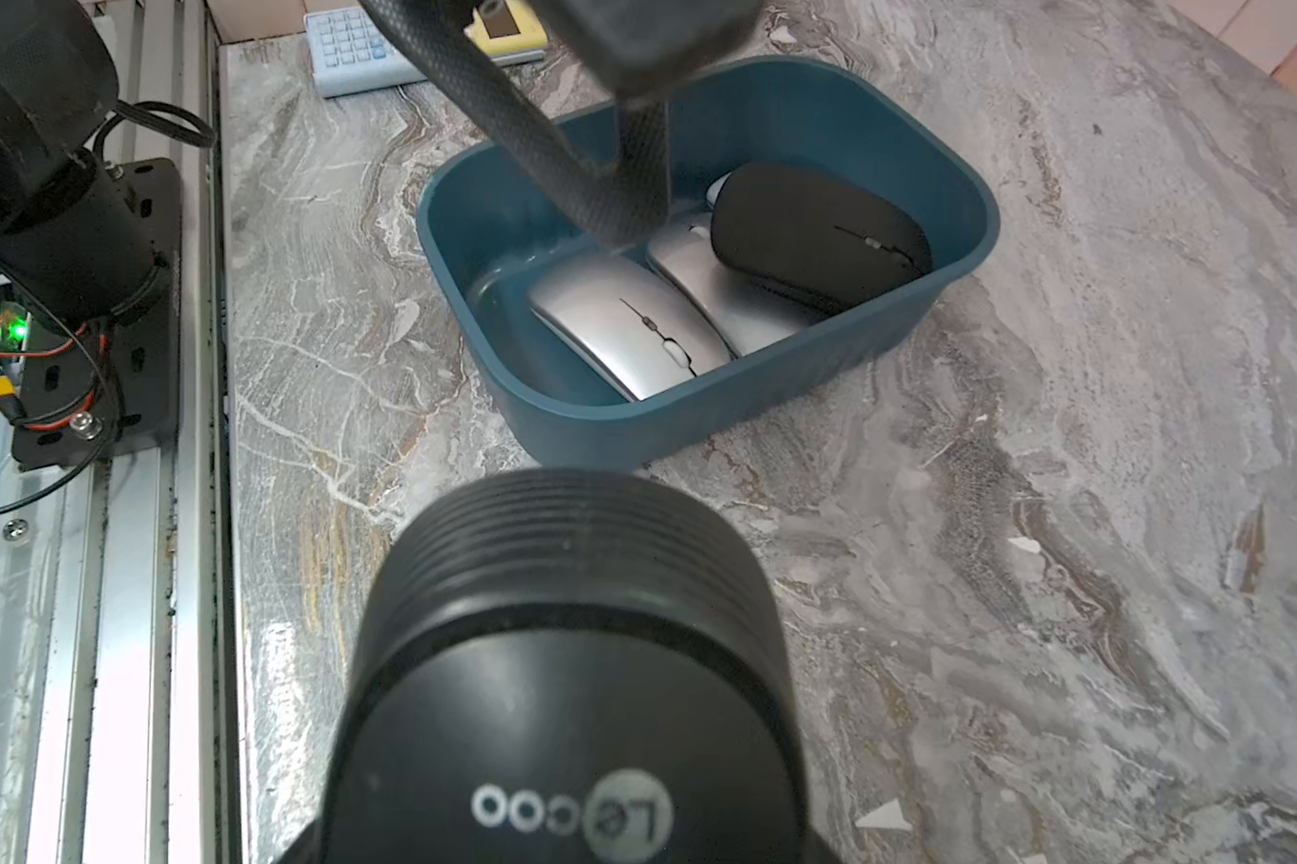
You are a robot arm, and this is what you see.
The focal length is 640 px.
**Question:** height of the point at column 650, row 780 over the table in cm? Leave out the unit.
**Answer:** 18.1

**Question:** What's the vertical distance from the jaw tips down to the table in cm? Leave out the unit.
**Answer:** 14.6

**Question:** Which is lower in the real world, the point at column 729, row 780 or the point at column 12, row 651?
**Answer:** point at column 12, row 651

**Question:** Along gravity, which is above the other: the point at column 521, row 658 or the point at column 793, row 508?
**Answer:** point at column 521, row 658

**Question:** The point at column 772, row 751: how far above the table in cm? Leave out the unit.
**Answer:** 17.8

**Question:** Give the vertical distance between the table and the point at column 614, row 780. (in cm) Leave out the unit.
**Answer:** 18.1

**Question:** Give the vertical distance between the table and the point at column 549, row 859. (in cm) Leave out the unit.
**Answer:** 17.6

